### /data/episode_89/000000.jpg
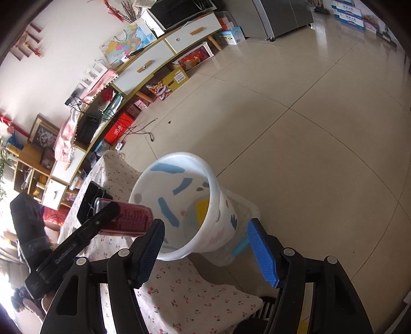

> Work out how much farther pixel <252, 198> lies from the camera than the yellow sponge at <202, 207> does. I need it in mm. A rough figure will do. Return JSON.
{"value_mm": 83}
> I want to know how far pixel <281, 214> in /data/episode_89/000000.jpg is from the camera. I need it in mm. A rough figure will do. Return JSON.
{"value_mm": 440}
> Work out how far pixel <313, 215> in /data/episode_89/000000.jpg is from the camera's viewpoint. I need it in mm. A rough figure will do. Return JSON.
{"value_mm": 391}
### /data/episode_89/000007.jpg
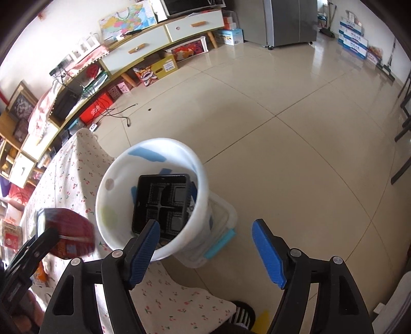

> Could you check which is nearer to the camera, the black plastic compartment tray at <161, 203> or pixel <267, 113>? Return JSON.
{"value": "black plastic compartment tray at <161, 203>"}
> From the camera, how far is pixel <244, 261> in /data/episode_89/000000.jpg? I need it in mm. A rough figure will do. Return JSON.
{"value_mm": 434}
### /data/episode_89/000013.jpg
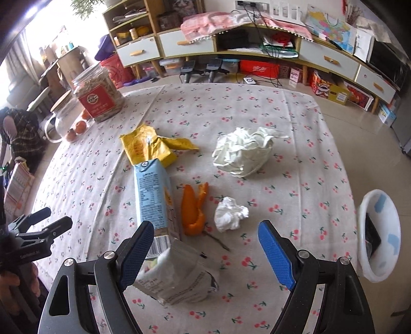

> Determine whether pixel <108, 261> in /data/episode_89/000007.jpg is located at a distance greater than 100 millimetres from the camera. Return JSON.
{"value": false}
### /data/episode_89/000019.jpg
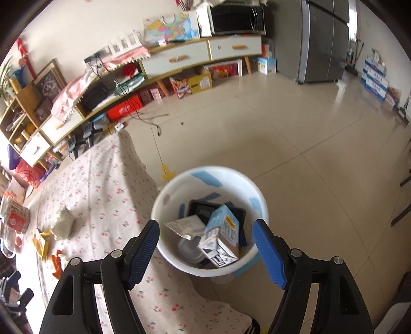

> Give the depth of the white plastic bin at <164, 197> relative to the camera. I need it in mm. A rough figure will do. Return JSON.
{"value_mm": 270}
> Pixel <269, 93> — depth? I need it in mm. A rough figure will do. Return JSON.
{"value_mm": 938}
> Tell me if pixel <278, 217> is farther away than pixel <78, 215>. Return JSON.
{"value": true}
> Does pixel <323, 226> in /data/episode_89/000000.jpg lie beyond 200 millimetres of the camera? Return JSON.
{"value": true}
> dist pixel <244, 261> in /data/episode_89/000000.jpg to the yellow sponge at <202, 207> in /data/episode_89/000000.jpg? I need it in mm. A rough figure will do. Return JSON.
{"value_mm": 220}
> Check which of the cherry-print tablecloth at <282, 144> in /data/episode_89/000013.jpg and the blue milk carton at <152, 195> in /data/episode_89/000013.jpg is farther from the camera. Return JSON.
{"value": "cherry-print tablecloth"}
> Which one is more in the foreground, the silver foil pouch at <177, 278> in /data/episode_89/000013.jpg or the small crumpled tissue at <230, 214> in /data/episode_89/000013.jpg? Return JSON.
{"value": "silver foil pouch"}
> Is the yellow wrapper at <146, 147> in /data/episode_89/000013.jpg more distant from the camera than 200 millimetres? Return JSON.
{"value": true}
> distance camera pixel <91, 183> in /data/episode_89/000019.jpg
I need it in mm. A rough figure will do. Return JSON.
{"value_mm": 301}
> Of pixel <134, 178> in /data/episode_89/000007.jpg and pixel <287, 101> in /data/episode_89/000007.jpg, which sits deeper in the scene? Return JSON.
{"value": "pixel <287, 101> in /data/episode_89/000007.jpg"}
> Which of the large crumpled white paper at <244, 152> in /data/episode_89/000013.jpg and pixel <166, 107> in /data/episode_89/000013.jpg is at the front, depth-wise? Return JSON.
{"value": "large crumpled white paper at <244, 152> in /data/episode_89/000013.jpg"}
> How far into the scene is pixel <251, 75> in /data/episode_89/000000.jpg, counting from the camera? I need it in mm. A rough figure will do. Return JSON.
{"value_mm": 730}
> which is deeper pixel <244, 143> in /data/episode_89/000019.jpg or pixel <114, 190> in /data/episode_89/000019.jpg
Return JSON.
{"value": "pixel <244, 143> in /data/episode_89/000019.jpg"}
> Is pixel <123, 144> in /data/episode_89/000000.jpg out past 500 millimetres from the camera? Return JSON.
{"value": true}
